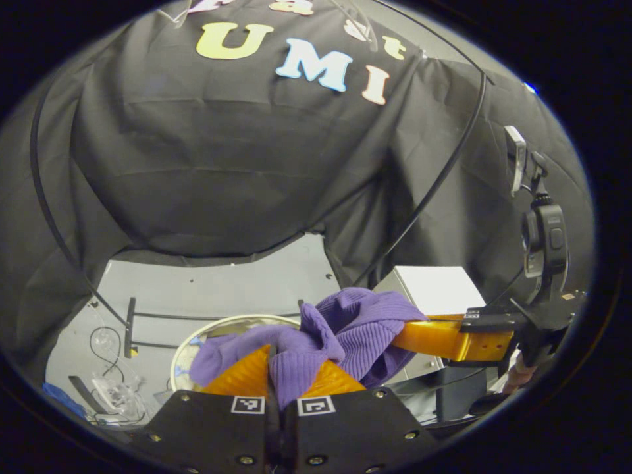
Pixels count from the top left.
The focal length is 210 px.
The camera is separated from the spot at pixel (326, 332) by 0.121 metres.
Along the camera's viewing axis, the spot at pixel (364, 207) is 1.317 metres out.
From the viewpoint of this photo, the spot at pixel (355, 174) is 1.085 metres away.
